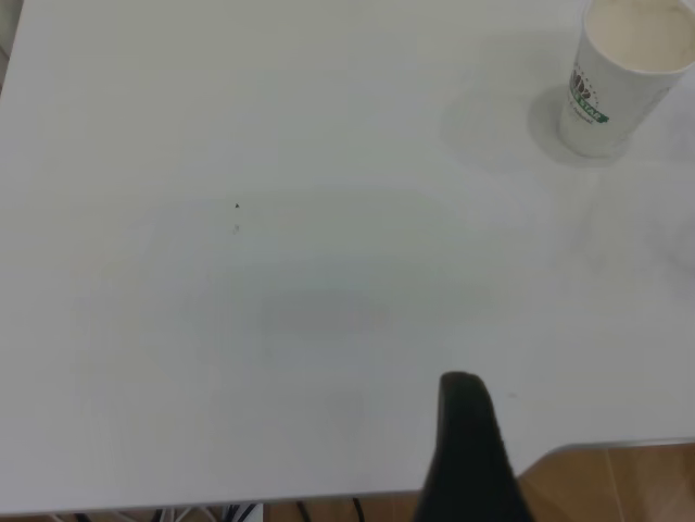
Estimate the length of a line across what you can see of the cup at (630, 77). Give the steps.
Real size: about 7.1 cm
Opposite edges: (573, 64), (671, 87)
Size in the image = sqrt((671 - 573)^2 + (87 - 64)^2) = 101 px
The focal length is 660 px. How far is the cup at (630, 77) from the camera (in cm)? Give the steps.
Depth = focal length * real size / size in the image = 660 * 7.1 / 101 = 46.4 cm
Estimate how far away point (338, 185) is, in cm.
56.9
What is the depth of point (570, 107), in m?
0.55
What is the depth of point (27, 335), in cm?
51.2
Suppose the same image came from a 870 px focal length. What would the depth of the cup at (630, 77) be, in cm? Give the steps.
Depth = focal length * real size / size in the image = 870 * 7.1 / 101 = 61.2 cm
